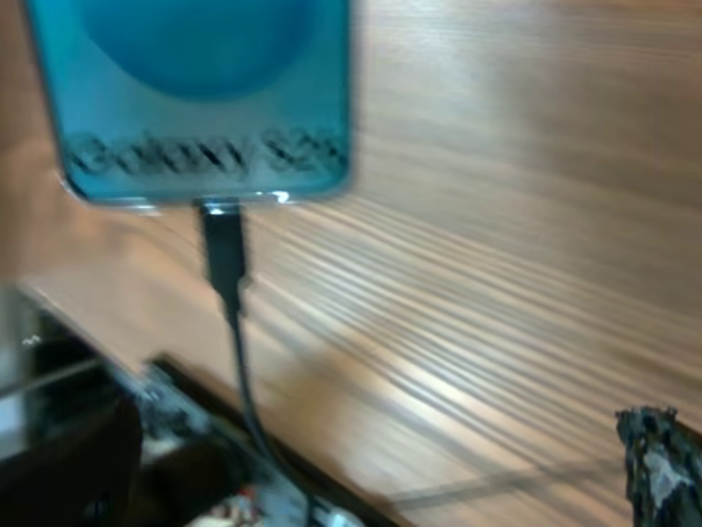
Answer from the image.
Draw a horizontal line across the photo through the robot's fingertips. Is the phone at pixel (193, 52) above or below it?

In the photo, the phone at pixel (193, 52) is above the robot's fingertips.

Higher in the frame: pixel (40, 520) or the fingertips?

In the frame, the fingertips appear higher than pixel (40, 520).

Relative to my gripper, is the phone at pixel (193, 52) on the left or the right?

Hmm, left.

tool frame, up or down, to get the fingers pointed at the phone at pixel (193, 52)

Move the gripper up.

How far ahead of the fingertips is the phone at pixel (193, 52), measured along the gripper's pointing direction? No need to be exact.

Close to 4 centimeters.

